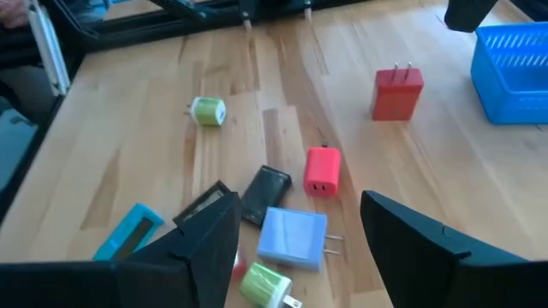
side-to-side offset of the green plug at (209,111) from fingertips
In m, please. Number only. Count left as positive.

0.099

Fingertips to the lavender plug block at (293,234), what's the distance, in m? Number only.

0.146

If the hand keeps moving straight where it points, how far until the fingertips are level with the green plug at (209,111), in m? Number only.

0.250

